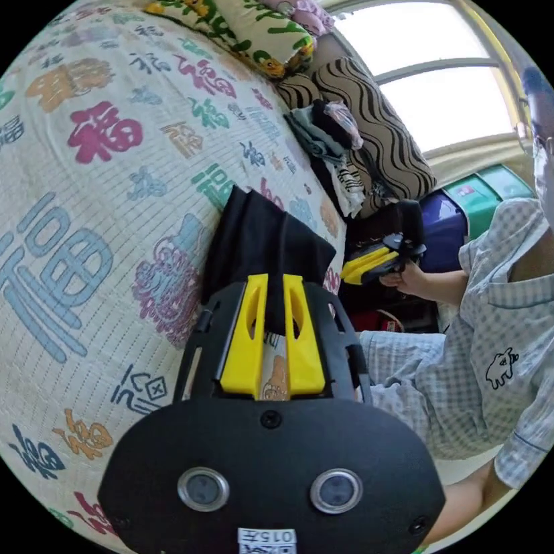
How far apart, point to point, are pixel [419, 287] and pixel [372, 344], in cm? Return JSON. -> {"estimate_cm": 18.8}
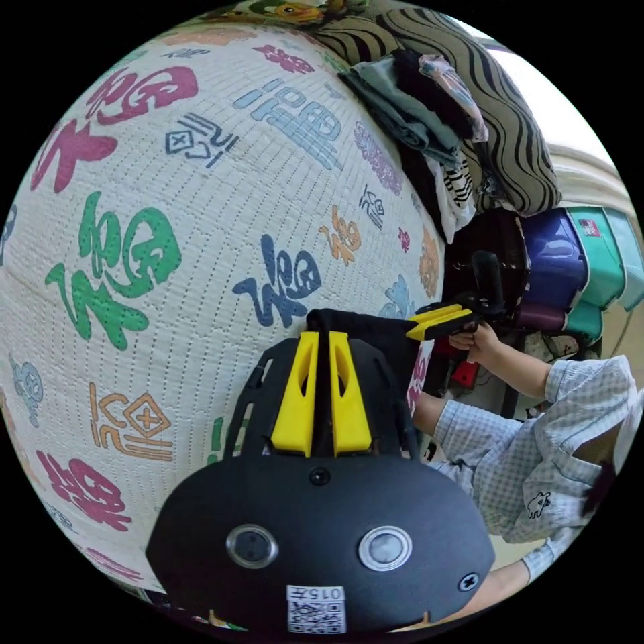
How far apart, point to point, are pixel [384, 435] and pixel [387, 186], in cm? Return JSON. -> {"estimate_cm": 31.3}
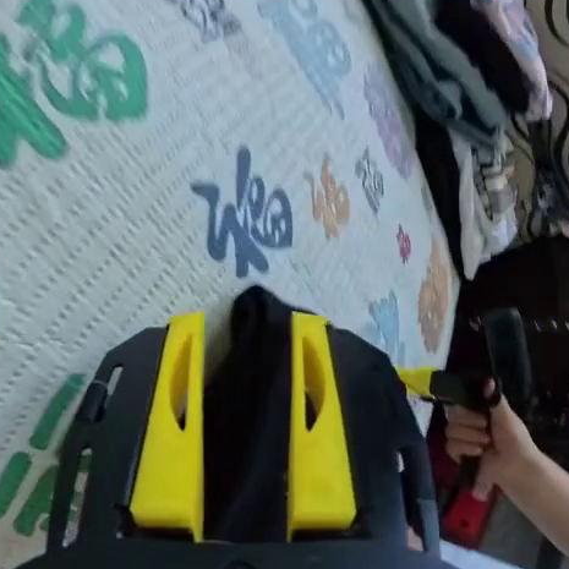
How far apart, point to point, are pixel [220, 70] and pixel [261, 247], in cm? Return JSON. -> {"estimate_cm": 10.0}
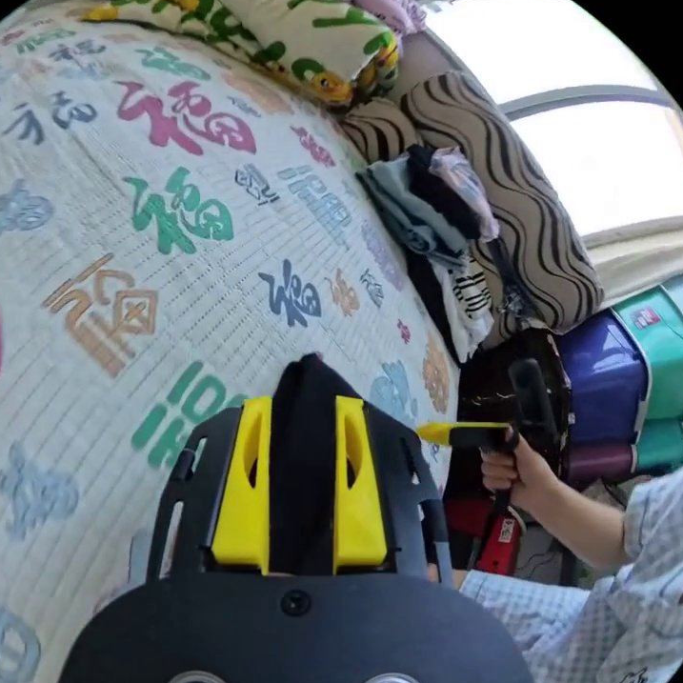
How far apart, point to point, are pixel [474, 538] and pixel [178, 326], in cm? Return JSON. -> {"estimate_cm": 100.5}
